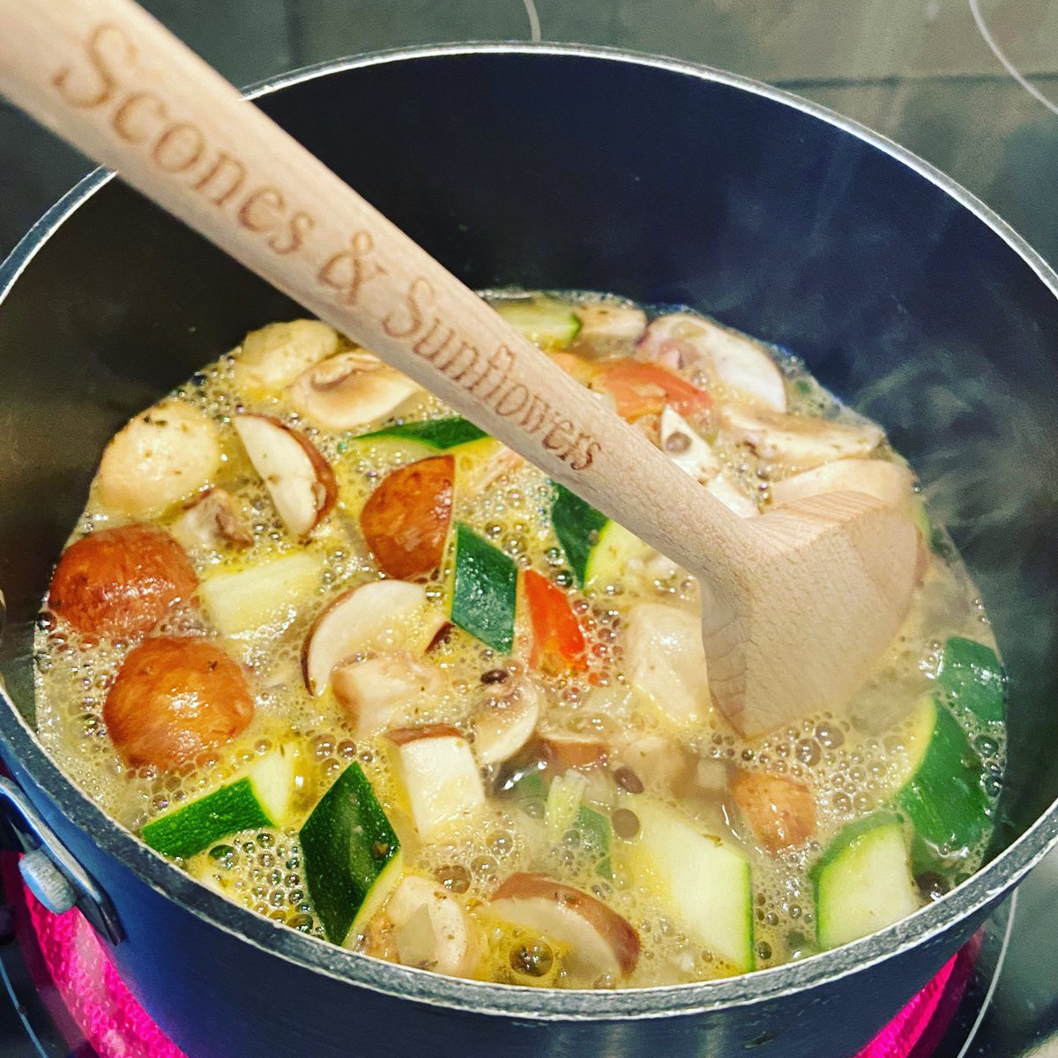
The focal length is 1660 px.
- Report the depth value at the chestnut mushroom at pixel (175, 702). Answer in millimetres.
- 318 mm
- I'd like to know the distance between the chestnut mushroom at pixel (175, 702) and the courgette chunk at pixel (348, 853). Answer in millimetres.
- 46 mm
- What's the range from the camera to the spot at (662, 788) in millimetres?
- 326 mm
- the depth at the soup in pot at pixel (502, 668) in millimetres?
- 339 mm
- Range to the sliced mushroom at pixel (799, 435) in millimetres?
- 383 mm
- depth of the courgette chunk at pixel (348, 853)
Answer in millimetres.
- 304 mm
- Find the distance between the diced tomato piece at pixel (650, 390) and the camera. Answer in millimetres.
- 385 mm
- Range to the spot at (701, 278) in millimetres?
- 396 mm
